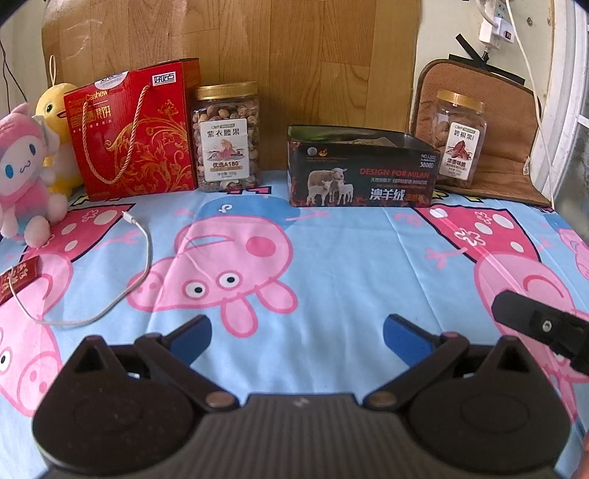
**Locate the wood-grain board with one point. Write "NOT_FOUND" for anything that's not in the picture.**
<295, 55>

**i need the depth for the bedsheet at pixel <331, 258>
Write "NOT_FOUND" for anything that's not in the picture.**
25.3 cm

**Give the pixel coordinates of a red gift bag. Write "NOT_FOUND" for anything that's not in the picture.**
<134, 129>

